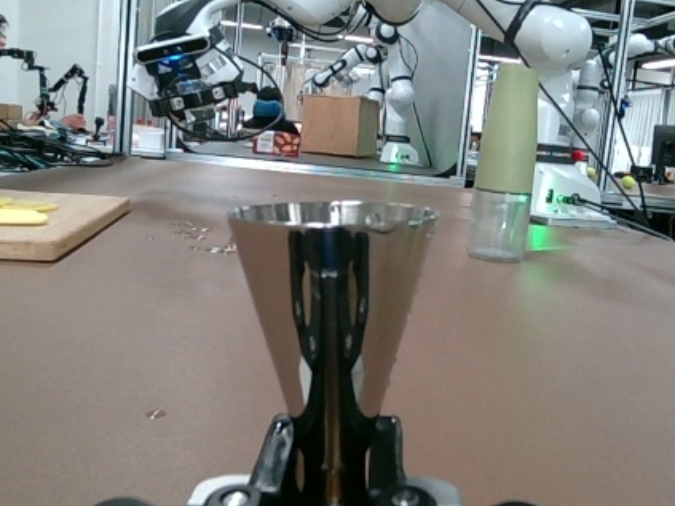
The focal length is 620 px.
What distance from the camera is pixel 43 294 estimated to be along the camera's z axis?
1.488 ft

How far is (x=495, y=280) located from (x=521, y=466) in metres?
0.38

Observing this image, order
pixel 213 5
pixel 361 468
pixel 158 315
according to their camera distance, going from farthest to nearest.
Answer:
1. pixel 213 5
2. pixel 158 315
3. pixel 361 468

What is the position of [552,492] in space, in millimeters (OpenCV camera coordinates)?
(87, 96, 248)

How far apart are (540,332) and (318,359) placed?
0.37 meters

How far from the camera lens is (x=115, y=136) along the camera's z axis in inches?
71.90

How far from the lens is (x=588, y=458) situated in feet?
0.91

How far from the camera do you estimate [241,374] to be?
342 millimetres

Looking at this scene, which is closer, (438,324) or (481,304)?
(438,324)

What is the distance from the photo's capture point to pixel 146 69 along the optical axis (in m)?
0.97

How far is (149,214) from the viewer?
2.786 feet

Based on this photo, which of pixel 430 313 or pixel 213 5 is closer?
pixel 430 313

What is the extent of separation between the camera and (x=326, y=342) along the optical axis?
126 mm

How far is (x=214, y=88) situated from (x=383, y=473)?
0.92 metres

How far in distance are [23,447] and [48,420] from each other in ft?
0.08

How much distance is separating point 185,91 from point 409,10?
0.40 m

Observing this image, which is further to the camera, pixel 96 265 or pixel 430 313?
pixel 96 265

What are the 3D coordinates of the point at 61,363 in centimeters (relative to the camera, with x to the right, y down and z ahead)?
(-14.4, 5.7, 33.6)

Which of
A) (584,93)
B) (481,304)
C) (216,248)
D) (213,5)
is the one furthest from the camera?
(584,93)

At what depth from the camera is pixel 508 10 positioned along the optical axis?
101.2 cm

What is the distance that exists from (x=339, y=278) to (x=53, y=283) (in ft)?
1.38

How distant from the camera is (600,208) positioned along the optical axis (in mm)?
1180

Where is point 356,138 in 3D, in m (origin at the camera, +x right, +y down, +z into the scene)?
(0.107, -0.623, 3.319)
